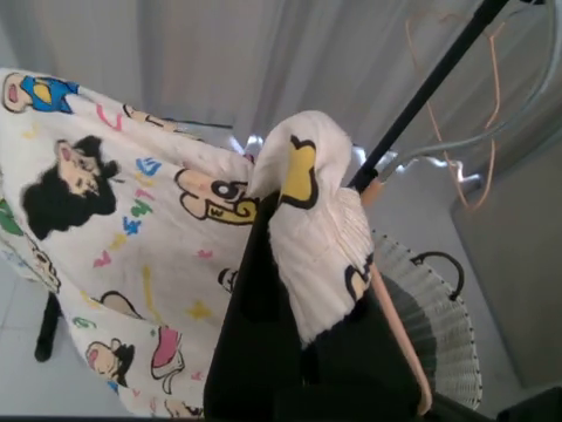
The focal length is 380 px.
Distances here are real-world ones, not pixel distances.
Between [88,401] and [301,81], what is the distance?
1238 millimetres

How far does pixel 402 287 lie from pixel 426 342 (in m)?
0.165

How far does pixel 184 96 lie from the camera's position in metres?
1.479

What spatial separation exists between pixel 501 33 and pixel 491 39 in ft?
0.131

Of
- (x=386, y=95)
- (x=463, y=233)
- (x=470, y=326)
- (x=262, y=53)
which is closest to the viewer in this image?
(x=470, y=326)

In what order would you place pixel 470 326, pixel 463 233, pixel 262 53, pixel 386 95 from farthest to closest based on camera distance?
pixel 463 233, pixel 386 95, pixel 262 53, pixel 470 326

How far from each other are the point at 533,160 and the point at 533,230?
0.270 metres

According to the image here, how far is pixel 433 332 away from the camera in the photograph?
1.085 metres

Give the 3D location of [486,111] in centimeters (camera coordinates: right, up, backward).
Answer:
(86.5, 41.8, -165.2)

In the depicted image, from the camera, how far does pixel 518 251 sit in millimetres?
1509

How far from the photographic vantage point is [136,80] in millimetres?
1377

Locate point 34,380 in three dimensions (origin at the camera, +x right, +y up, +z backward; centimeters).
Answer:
(-68.2, -46.9, -99.2)

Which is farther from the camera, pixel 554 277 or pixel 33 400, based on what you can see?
pixel 554 277

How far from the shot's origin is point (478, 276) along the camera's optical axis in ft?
5.385

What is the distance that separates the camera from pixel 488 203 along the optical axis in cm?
165.5

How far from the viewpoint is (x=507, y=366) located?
4.761 feet

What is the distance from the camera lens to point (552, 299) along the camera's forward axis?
1.376m

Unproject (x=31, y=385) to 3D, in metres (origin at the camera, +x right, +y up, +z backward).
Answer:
(-0.687, -0.479, -0.984)

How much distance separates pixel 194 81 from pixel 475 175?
1374mm

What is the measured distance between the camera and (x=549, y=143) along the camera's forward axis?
146.8 centimetres

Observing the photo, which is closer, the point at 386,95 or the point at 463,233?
the point at 386,95

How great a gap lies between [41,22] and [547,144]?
182.4 centimetres

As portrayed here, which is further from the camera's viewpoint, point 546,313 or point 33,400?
point 546,313
